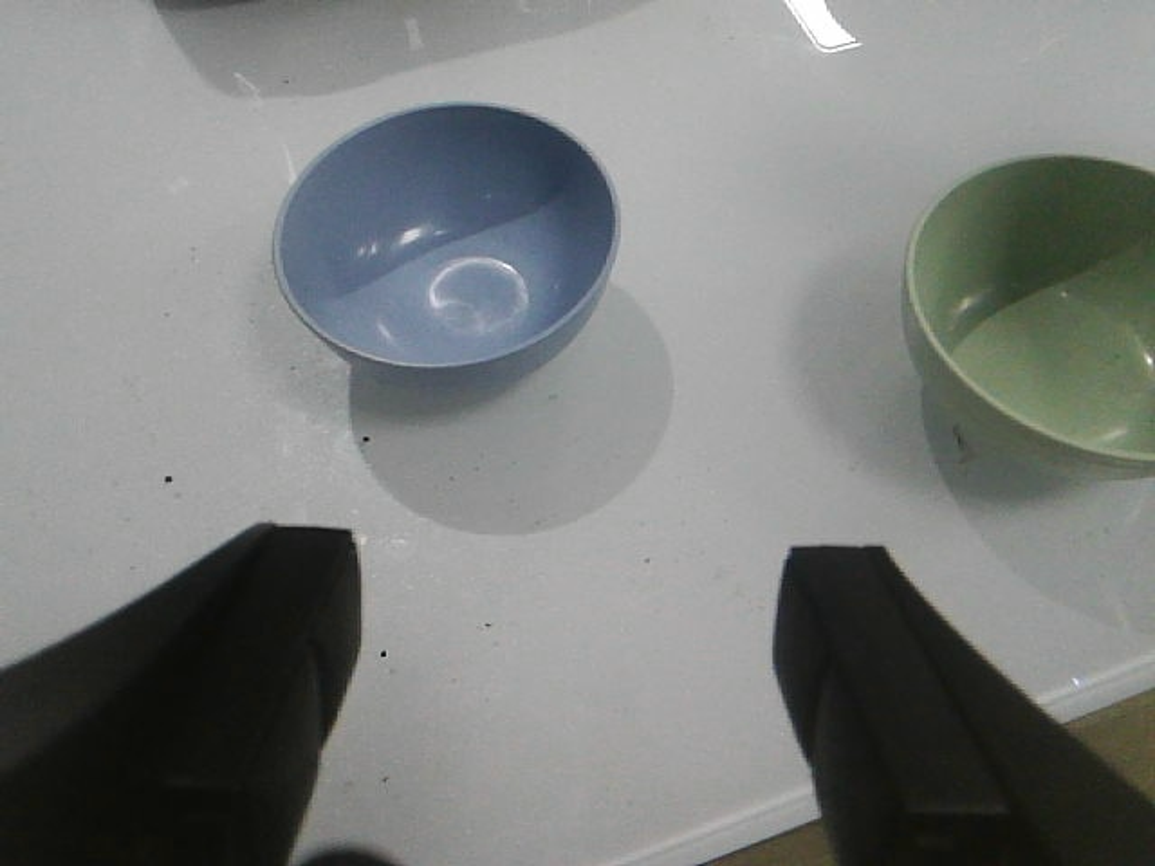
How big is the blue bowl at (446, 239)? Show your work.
Actual size: about 13.3 cm
Edges: (275, 243), (616, 243)
Size in the image = 616 - 275 = 341 px
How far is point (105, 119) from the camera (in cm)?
47.3
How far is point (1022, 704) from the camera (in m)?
0.081
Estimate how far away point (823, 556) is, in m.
0.107
